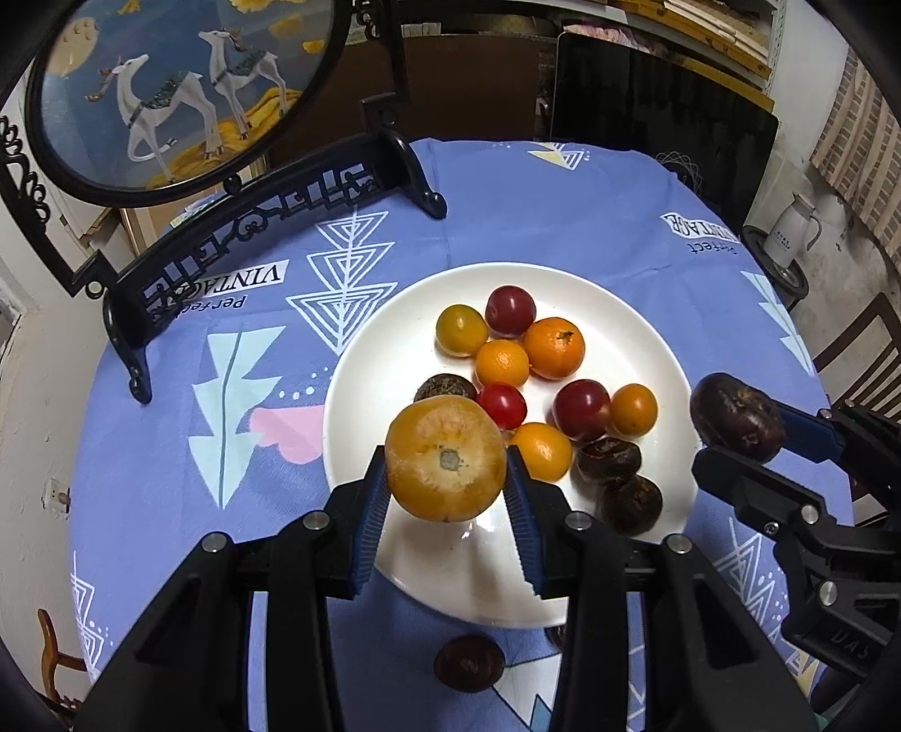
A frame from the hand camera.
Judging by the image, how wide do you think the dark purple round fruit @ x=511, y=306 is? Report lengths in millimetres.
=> ~35 millimetres.
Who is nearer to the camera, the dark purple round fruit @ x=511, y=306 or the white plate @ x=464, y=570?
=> The white plate.
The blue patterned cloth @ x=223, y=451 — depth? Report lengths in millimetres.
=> ~227 millimetres.
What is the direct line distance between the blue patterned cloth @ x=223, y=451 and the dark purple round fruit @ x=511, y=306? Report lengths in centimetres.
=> ~24.6 centimetres.
